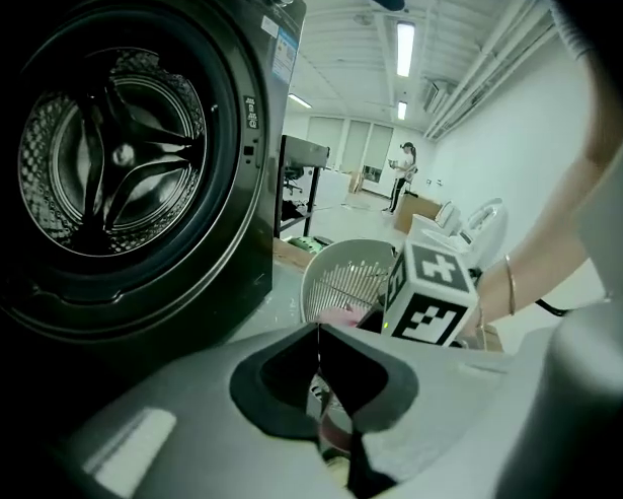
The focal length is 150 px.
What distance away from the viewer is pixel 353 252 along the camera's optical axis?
0.346 metres

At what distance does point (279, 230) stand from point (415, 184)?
15.326 ft

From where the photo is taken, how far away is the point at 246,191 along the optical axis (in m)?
0.264

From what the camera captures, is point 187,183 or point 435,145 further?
point 435,145

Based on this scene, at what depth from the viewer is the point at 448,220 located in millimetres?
1516

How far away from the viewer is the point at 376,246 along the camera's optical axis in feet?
1.161

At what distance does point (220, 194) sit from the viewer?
0.745 feet

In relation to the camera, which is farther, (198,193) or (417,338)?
(198,193)

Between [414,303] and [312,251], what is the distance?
0.804 metres

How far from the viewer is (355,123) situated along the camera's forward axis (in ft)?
13.167

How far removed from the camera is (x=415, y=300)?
3.90 inches

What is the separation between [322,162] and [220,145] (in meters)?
0.907

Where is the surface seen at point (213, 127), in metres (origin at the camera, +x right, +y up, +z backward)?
(-0.162, 0.198, -0.185)

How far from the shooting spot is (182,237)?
0.205 m

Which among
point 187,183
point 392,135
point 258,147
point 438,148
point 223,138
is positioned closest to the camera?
point 223,138

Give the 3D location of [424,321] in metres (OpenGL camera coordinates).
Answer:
(0.091, -0.058, -0.099)

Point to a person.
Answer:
(405, 175)

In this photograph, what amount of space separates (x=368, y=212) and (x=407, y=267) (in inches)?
116.63

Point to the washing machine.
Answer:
[113, 158]

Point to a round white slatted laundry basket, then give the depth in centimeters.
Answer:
[339,276], 36.9 centimeters
